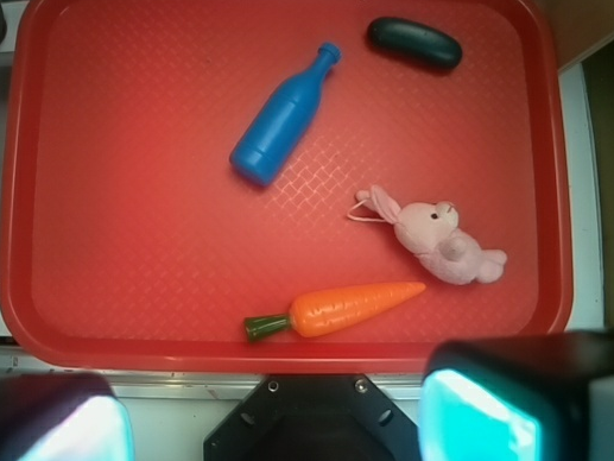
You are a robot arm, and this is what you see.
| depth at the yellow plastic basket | Not found. |
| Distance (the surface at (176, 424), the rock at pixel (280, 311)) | Not in the image. |
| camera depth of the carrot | 25 cm. |
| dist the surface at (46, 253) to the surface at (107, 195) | 6 cm. |
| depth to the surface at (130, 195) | 27 cm. |
